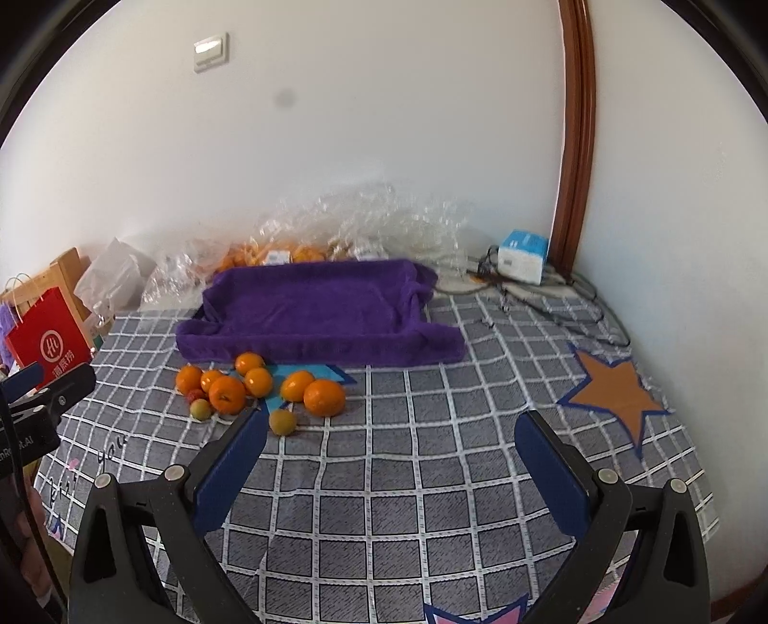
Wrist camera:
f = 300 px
### Which is closer to the camera if you compare the dull yellow fruit at (x=281, y=419) and the purple towel at (x=307, y=313)? Answer in JSON.
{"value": "dull yellow fruit"}

### Find the depth of the large orange at (x=324, y=397). Measure in cm. Answer in JSON.
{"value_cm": 27.3}

### The large orange at (x=324, y=397): how wide (cm)? Answer in JSON.
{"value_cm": 4.1}

